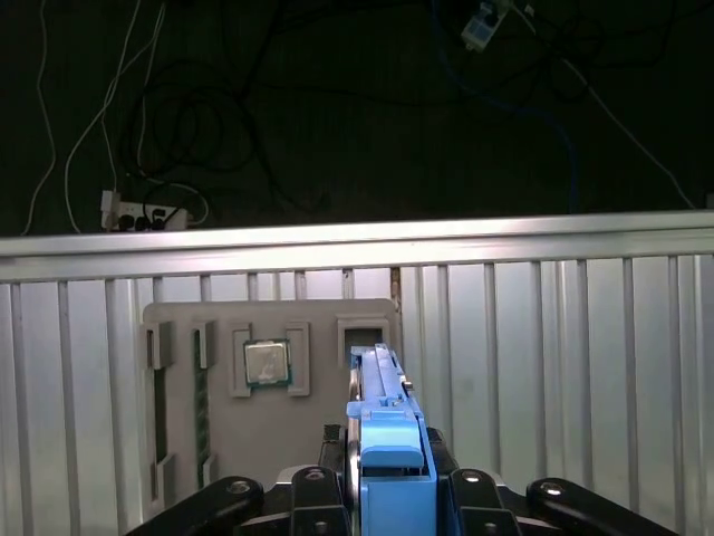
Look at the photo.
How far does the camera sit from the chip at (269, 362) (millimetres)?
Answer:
Its depth is about 348mm.
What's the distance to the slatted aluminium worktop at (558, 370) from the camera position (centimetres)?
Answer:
About 37.2cm.
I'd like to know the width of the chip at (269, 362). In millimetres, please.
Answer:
About 35mm across.
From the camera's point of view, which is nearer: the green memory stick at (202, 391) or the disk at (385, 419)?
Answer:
The disk, by the look of it.
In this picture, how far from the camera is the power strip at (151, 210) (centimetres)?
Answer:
The power strip at (151, 210) sits about 114.9cm away.
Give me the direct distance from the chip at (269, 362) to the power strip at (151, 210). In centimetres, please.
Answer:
Around 95.8cm, point to point.
